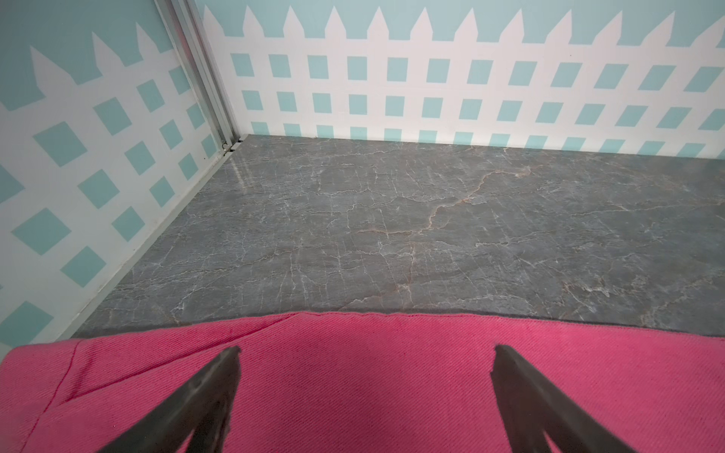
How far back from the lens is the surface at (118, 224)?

Seen from the camera, the surface at (118, 224) lies at a depth of 0.302 metres.

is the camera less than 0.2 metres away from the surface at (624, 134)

no

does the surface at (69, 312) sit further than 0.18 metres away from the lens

yes

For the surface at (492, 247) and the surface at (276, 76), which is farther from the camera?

Of the surface at (492, 247) and the surface at (276, 76), the more distant from the viewpoint is the surface at (276, 76).

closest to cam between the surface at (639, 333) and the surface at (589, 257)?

Of the two, the surface at (639, 333) and the surface at (589, 257), the one nearest the camera is the surface at (639, 333).

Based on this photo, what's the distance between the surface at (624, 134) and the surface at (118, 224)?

Taking depth into account, the surface at (624, 134) and the surface at (118, 224) are 0.730 metres apart.

